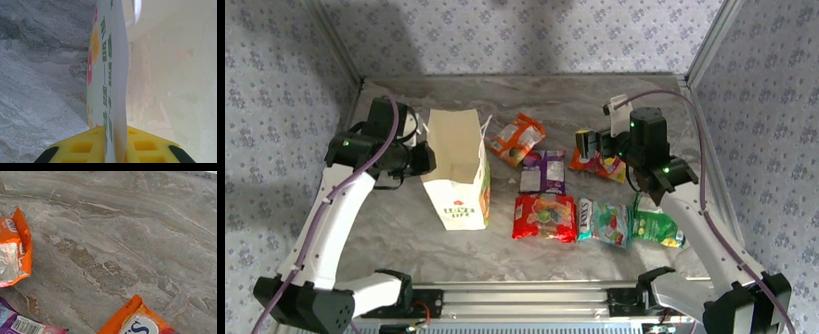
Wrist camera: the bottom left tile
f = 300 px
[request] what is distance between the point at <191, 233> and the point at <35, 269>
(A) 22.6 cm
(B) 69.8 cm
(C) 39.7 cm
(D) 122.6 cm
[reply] A
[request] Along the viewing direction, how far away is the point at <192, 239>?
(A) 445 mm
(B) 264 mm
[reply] A
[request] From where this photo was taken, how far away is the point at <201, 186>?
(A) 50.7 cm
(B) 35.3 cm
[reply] A
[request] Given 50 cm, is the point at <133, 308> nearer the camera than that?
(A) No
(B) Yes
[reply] B
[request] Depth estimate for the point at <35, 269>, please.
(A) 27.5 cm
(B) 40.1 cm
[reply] B
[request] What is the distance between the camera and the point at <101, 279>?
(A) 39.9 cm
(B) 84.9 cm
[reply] A
